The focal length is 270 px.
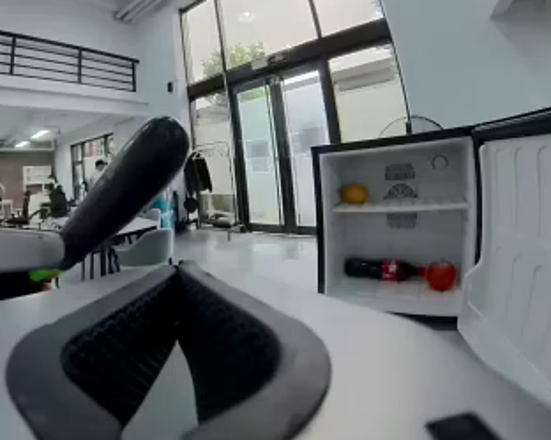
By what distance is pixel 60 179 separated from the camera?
15.232 feet

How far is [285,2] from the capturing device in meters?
3.24

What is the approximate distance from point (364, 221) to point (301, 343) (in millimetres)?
900

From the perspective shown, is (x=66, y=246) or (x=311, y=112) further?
(x=311, y=112)

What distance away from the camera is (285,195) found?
13.588ft

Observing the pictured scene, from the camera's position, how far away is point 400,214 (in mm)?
874

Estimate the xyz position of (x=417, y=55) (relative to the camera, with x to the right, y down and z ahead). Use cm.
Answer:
(174.9, -167.8, 270.3)

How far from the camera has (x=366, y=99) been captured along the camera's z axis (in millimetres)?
3404

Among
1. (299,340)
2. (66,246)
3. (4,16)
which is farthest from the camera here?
(4,16)

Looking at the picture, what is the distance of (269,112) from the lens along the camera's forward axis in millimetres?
3887

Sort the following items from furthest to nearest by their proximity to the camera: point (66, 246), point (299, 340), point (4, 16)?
point (4, 16) > point (66, 246) > point (299, 340)

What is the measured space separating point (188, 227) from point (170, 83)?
2620 mm

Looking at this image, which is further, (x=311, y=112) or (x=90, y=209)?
(x=311, y=112)

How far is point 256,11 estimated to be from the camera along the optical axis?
3.42 metres

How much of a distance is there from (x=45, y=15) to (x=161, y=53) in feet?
7.49

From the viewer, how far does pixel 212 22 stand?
12.233 ft

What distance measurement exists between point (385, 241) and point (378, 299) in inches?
7.90

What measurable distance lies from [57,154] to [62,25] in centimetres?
299.1

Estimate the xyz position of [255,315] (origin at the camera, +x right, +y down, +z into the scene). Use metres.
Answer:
(-0.005, 0.027, 0.078)

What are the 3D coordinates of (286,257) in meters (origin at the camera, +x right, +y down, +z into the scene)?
(0.134, 0.424, 3.283)

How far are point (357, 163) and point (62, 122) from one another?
5.60 meters

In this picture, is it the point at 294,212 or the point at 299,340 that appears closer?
the point at 299,340

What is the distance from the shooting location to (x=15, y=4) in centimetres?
182.3
